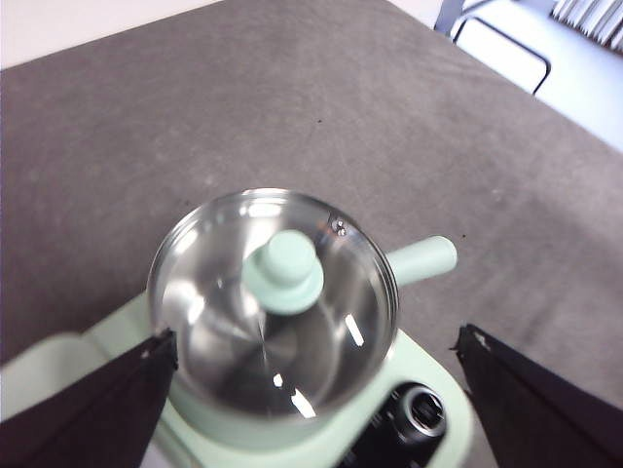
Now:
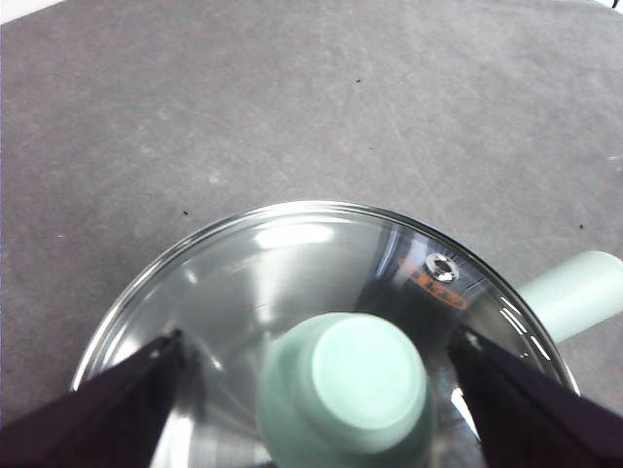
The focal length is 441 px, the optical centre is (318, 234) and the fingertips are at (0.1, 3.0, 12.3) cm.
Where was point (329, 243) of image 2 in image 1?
[284, 215]
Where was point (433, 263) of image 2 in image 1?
[336, 226]
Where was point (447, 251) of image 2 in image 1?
[344, 221]
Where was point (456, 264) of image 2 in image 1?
[348, 228]
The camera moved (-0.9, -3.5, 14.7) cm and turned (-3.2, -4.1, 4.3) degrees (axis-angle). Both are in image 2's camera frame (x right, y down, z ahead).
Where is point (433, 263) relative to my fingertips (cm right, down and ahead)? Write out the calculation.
Match in image 1: (336, 226)
Lens distortion: small
With the camera's turn undone = (336, 226) rotated by (3.2, 4.1, -4.3) degrees = (366, 199)
Disparity in x = 366 - 433 = -67 px
Pixels from centre = 366 - 318 = 48 px
Depth = (focal length * move right - pixels from centre * move ahead) / disparity = (441 * (-0.9) - 48 * 14.7) / (-67) = (-396.9 - 705.6) / (-67) = -1102.5 / (-67) = 16.5 cm
Right of the camera = (x - centre x) * depth / focal length = (433 - 318) * 16.5 / 441 = 4.3 cm
Down from the camera = (y - centre y) * depth / focal length = (263 - 234) * 16.5 / 441 = 1.1 cm
From the fingertips = (right, down, depth) - fingertips = (4.3, 1.1, 16.5) - (0.1, 3.0, 12.3) = (4.2, -1.9, 4.2) cm
Between the fingers? no
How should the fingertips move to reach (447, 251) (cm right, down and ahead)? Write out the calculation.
Match in image 1: (344, 221)
Lens distortion: small
With the camera's turn undone = (344, 221) rotated by (3.2, 4.1, -4.3) degrees = (374, 193)
Disparity in x = 374 - 447 = -73 px
Pixels from centre = 374 - 318 = 56 px
Depth = (focal length * move right - pixels from centre * move ahead) / disparity = (441 * (-0.9) - 56 * 14.7) / (-73) = (-396.9 - 823.2) / (-73) = -1220.1 / (-73) = 16.7 cm
Right of the camera = (x - centre x) * depth / focal length = (447 - 318) * 16.7 / 441 = 4.9 cm
Down from the camera = (y - centre y) * depth / focal length = (251 - 234) * 16.7 / 441 = 0.6 cm
From the fingertips = (right, down, depth) - fingertips = (4.9, 0.6, 16.7) - (0.1, 3.0, 12.3) = (4.8, -2.4, 4.4) cm
Between the fingers? no
